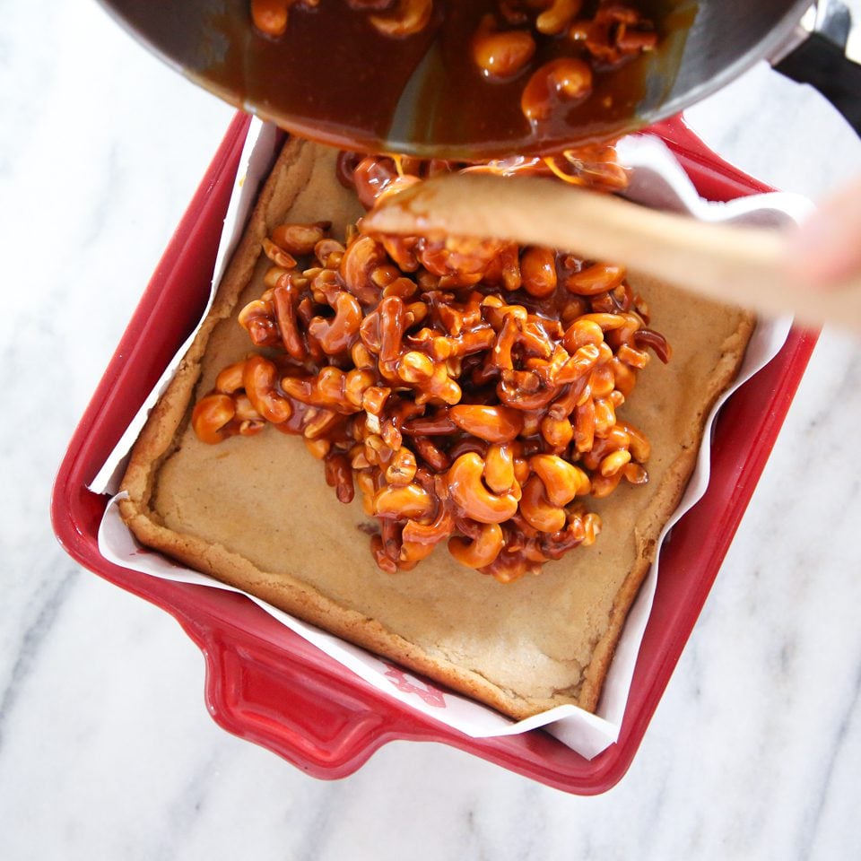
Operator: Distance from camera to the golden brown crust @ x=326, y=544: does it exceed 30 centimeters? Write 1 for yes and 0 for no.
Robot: 1
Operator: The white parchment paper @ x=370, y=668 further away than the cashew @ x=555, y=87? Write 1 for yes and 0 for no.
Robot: 1
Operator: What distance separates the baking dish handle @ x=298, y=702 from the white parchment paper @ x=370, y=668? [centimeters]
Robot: ~4 centimeters
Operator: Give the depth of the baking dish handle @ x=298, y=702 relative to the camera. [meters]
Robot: Roughly 0.52 meters.
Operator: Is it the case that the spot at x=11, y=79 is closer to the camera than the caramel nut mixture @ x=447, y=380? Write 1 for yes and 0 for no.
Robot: 0
